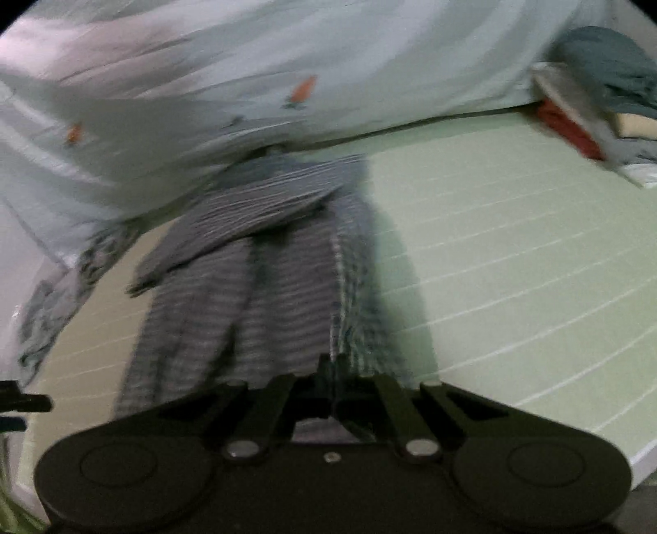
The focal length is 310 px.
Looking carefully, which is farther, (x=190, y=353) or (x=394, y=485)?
(x=190, y=353)

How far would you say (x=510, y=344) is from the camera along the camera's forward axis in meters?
0.21

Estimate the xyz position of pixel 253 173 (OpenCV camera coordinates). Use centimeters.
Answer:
(-16.2, -22.0, 55.5)

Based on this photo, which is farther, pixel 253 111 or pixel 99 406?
pixel 253 111

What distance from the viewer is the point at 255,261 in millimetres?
342

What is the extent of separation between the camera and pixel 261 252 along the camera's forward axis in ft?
1.19

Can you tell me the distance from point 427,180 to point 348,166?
140 millimetres

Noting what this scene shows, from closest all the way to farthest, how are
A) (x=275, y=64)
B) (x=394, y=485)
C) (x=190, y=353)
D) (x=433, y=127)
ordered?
(x=394, y=485)
(x=190, y=353)
(x=275, y=64)
(x=433, y=127)

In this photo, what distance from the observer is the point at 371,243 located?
344 mm

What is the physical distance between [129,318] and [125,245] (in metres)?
0.30

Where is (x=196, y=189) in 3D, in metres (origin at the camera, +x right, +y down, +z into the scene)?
(-0.317, -0.219, 0.617)

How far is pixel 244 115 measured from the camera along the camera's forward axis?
45.0 centimetres

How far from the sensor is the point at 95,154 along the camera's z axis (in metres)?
0.44

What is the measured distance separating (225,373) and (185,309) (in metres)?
0.10

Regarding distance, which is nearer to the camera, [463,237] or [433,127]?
[463,237]

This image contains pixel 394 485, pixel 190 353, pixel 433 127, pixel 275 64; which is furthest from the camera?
pixel 433 127

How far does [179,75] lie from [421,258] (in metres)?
0.46

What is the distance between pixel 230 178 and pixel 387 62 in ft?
1.26

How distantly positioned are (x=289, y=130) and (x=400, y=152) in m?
0.21

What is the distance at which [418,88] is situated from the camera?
454 mm

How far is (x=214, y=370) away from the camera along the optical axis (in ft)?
0.86

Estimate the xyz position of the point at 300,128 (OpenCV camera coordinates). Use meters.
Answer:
(-0.066, -0.287, 0.503)

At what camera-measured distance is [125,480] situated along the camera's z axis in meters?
0.04
